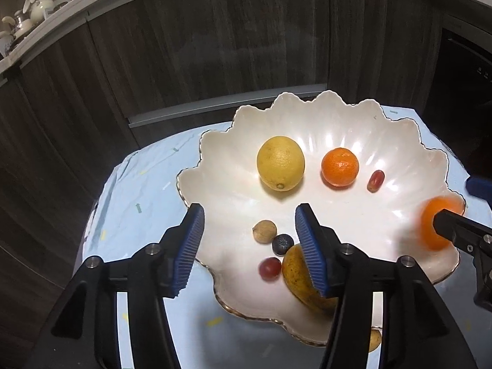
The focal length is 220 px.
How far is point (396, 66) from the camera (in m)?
0.508
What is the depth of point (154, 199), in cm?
25.9
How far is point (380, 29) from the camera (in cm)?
43.3
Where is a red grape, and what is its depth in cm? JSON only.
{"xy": [270, 268], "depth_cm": 16.0}
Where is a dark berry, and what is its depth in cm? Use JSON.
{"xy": [282, 243], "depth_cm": 18.6}
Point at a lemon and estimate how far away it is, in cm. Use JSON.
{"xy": [280, 163], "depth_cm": 21.4}
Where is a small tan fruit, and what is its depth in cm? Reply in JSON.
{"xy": [264, 231], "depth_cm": 19.1}
